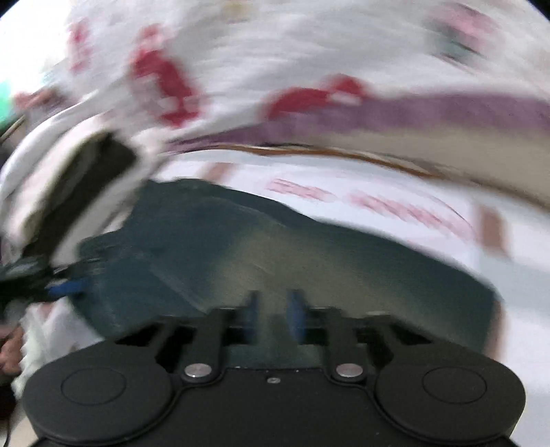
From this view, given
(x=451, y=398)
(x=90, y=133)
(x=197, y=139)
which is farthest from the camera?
(x=197, y=139)

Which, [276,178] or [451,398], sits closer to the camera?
[451,398]

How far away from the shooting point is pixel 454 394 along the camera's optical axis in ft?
0.13

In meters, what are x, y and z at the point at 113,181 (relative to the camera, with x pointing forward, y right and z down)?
(0.421, -0.316, -0.111)

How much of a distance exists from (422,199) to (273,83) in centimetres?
26.4

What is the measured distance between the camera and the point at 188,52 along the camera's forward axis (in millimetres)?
342

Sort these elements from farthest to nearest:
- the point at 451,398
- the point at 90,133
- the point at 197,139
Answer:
the point at 197,139 → the point at 90,133 → the point at 451,398

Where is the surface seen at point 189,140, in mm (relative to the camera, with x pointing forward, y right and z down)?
(529, -192, -222)

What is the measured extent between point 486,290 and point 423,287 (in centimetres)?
7.1

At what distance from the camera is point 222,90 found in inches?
15.10

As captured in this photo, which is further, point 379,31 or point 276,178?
point 276,178

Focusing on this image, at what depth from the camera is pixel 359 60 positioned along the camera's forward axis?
0.800ft

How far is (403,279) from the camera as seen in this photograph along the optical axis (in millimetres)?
214

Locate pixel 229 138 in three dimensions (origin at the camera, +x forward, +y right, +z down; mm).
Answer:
(474, -88, -196)

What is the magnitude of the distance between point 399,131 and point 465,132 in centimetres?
9.4

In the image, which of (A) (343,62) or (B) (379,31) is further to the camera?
(A) (343,62)

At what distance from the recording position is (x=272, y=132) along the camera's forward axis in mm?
411

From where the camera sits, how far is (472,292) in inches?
7.20

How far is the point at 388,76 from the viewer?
0.24m

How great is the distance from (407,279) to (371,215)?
9.5 centimetres

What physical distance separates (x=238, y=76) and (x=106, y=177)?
0.31 m

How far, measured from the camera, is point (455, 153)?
0.26m

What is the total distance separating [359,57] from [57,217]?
0.54 metres
